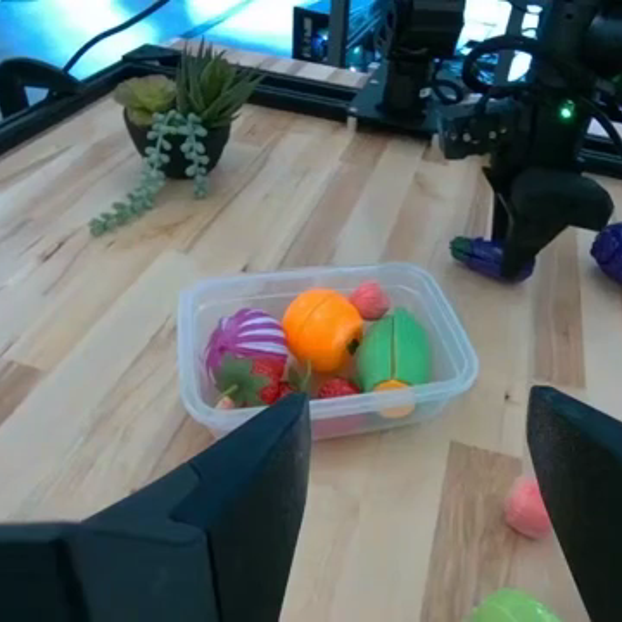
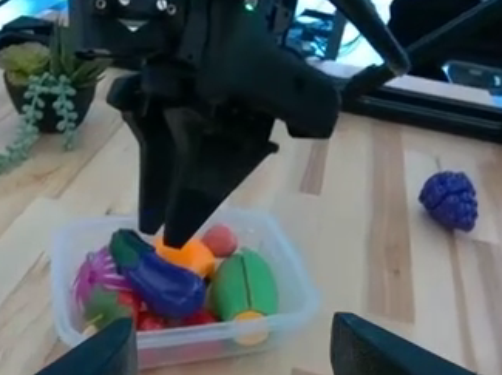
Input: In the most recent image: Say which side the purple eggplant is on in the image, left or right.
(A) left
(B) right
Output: A
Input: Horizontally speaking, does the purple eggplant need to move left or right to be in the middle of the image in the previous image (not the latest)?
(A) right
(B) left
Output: B
